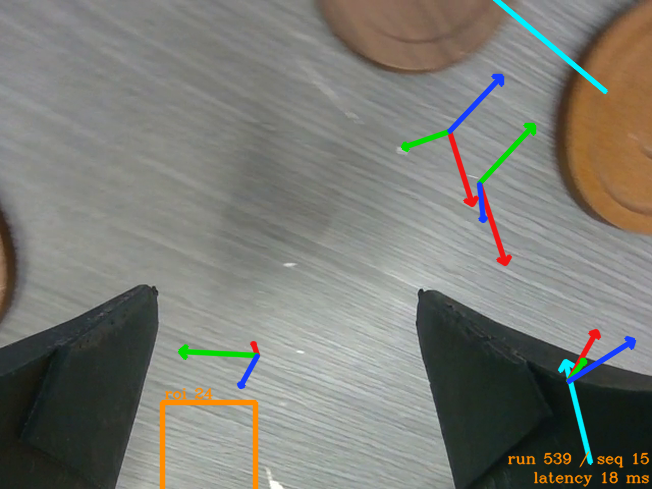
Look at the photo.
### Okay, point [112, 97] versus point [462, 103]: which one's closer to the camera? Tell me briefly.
The nearer one is point [112, 97].

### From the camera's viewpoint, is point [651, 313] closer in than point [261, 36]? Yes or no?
No

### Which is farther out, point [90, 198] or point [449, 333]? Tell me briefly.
Point [90, 198] is deeper.

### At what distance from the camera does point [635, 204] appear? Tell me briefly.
About 218 mm from the camera.

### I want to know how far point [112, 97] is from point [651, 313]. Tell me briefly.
That's roughly 288 mm.

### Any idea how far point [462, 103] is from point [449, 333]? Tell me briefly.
They're about 120 mm apart.

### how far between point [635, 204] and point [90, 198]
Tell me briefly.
Just about 250 mm.

